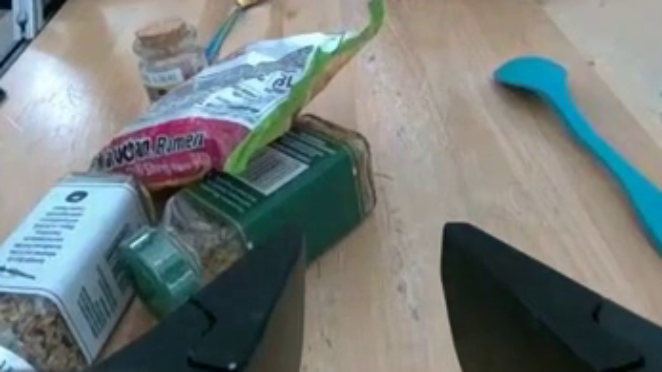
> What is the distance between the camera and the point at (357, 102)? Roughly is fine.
37 centimetres, roughly.
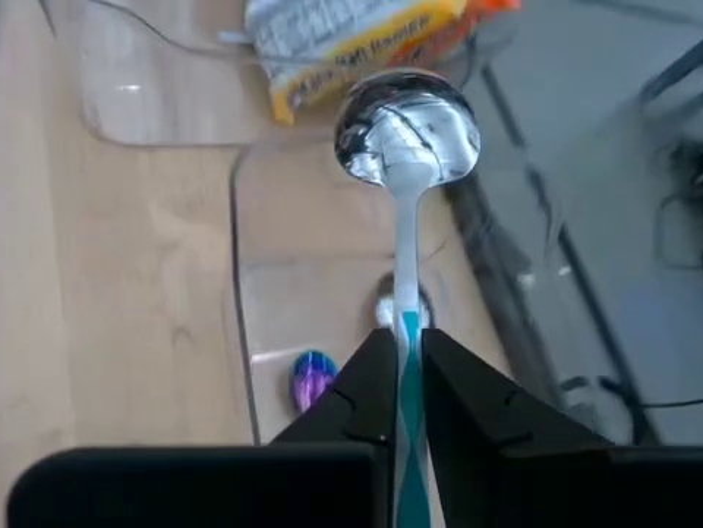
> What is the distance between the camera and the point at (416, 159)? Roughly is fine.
13 centimetres, roughly.
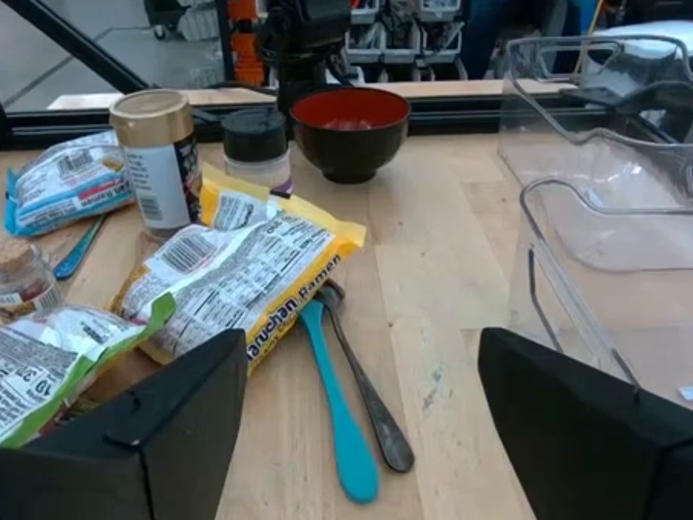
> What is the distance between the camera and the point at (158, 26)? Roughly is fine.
346 centimetres, roughly.
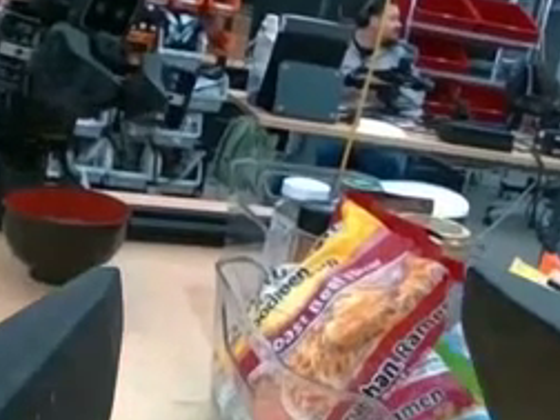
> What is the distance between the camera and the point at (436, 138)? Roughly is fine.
271 centimetres, roughly.
